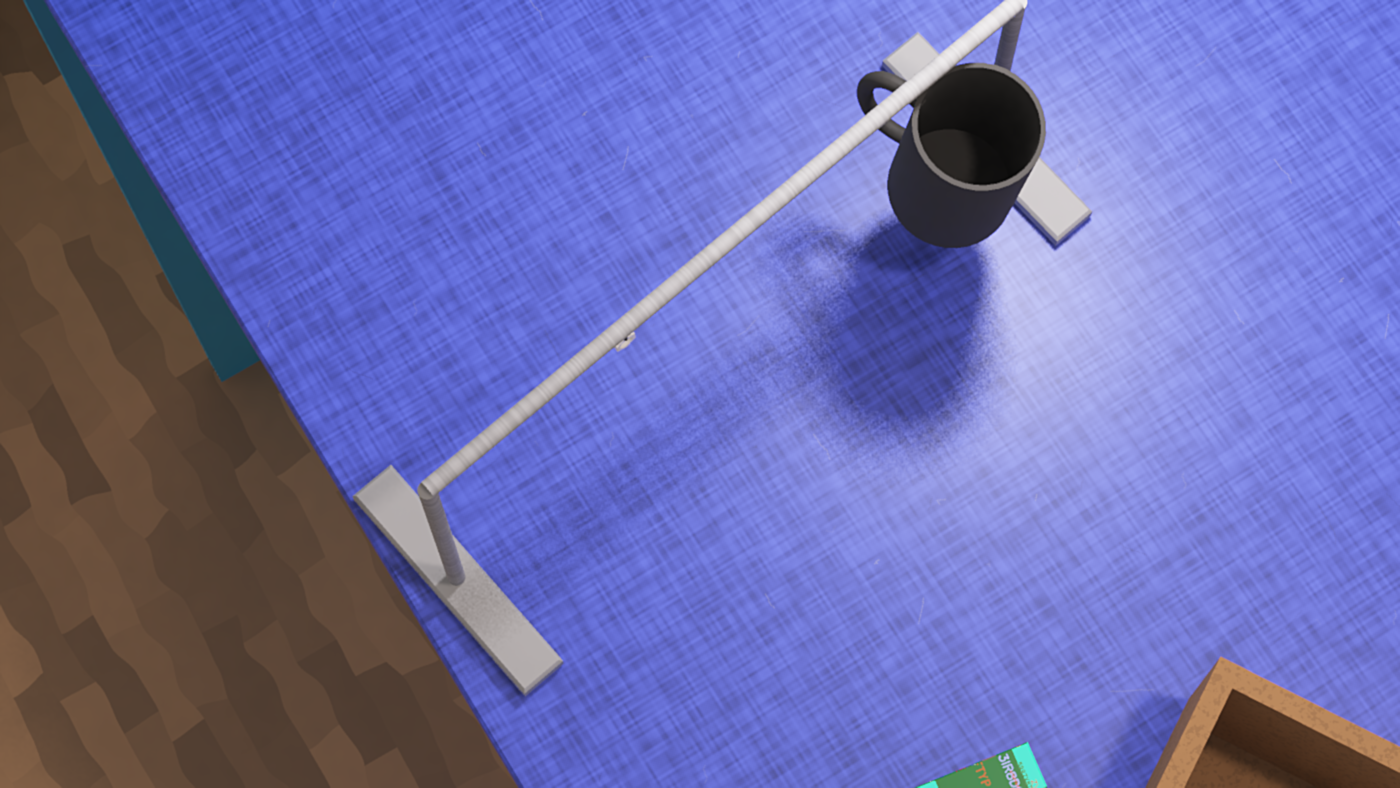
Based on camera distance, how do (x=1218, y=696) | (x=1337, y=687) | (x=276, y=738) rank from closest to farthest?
(x=1218, y=696), (x=1337, y=687), (x=276, y=738)

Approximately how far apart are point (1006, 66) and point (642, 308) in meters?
0.287

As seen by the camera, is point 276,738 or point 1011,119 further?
point 276,738

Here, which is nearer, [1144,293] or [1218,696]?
[1218,696]

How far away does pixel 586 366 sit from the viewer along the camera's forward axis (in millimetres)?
1653

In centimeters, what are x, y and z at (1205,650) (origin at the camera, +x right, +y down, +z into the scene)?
(30.0, 15.2, 182.4)

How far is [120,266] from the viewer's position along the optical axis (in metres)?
2.818

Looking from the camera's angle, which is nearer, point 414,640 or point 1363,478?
point 1363,478

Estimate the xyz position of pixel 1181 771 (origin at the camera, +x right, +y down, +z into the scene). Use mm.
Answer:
(264, 207, 1682)

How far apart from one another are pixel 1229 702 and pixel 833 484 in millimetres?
279

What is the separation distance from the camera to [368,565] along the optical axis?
2.734 meters

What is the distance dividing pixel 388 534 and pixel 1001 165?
42.6 centimetres

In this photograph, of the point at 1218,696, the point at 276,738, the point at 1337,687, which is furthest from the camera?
the point at 276,738

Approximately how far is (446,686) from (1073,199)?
1.000 m

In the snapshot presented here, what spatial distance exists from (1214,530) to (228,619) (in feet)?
3.753

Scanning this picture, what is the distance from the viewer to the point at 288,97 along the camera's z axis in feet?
6.328

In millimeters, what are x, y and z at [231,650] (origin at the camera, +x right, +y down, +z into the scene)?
(-414, 227, 2712)

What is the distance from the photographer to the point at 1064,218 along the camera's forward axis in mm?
1891

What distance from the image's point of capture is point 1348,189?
1909mm

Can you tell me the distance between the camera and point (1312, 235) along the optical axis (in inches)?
74.79

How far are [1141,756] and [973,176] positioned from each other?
356mm

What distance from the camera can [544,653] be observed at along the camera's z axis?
71.34 inches

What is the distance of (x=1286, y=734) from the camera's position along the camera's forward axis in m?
1.726
